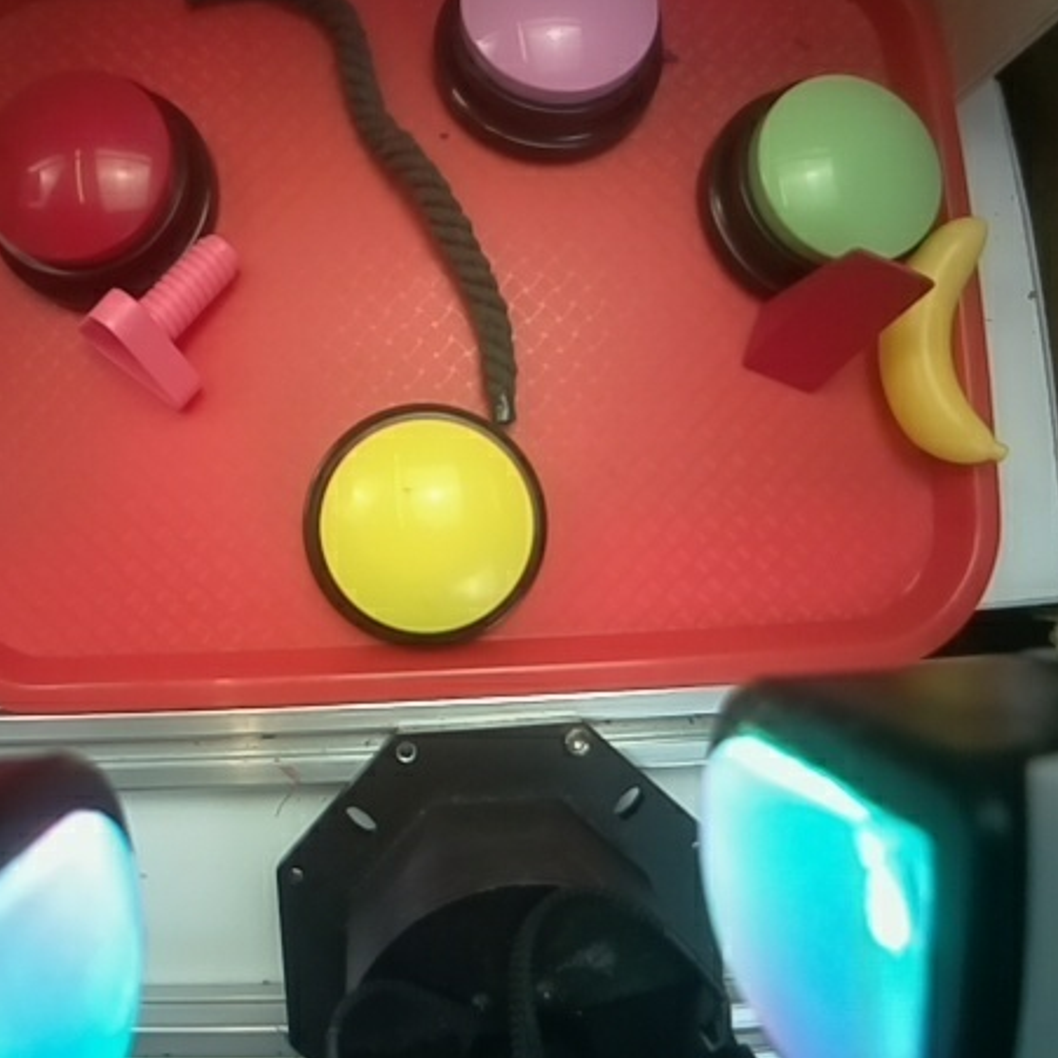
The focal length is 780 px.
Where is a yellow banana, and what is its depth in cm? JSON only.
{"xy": [939, 350], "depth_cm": 26.9}
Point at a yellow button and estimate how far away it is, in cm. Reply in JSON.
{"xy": [425, 524], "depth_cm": 25.3}
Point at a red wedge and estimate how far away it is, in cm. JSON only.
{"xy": [833, 322], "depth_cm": 25.9}
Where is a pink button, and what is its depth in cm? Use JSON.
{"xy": [557, 22], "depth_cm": 26.2}
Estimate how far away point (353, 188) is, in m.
0.29
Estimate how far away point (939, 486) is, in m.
0.29
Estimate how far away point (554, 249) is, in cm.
29.1
